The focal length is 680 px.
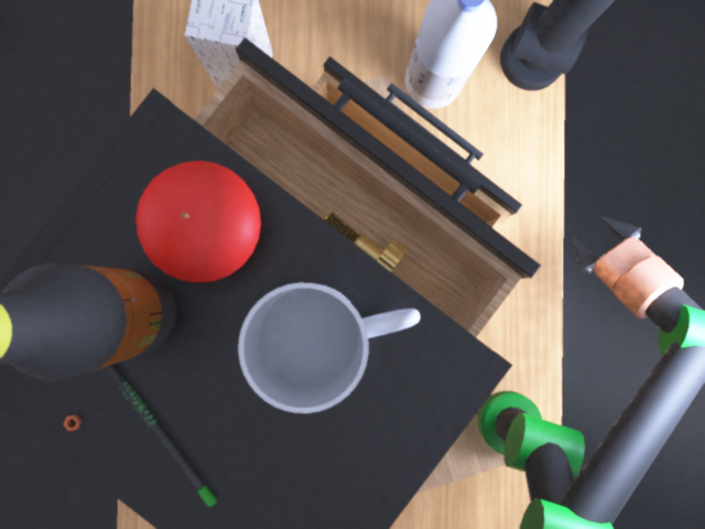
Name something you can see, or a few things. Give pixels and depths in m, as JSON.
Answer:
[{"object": "mug", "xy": [310, 345], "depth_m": 0.484}, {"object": "box", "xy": [224, 33], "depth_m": 0.837}, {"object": "pen", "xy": [161, 434], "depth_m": 0.477}]

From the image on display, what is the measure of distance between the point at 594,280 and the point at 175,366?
1538 mm

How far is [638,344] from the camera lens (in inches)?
71.46

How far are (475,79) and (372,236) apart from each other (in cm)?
53.7

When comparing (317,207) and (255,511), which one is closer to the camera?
(255,511)

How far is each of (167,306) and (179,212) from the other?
8.0 centimetres

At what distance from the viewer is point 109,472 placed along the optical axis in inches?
19.00

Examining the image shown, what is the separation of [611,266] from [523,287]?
0.17 meters

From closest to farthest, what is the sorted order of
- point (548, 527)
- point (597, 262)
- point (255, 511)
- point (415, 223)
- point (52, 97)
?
point (255, 511) < point (415, 223) < point (548, 527) < point (597, 262) < point (52, 97)

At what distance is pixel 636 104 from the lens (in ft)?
6.03

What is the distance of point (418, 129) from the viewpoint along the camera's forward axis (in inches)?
30.92

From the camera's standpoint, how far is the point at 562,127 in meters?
1.06

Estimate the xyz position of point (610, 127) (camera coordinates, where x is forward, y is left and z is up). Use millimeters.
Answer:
(1833, -692, 367)

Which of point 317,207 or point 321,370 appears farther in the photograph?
point 317,207

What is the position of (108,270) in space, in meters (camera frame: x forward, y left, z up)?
(0.397, 0.141, -0.004)

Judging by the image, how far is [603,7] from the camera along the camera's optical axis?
0.79 metres

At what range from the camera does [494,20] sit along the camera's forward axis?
0.82 meters

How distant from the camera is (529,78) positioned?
1.03 meters
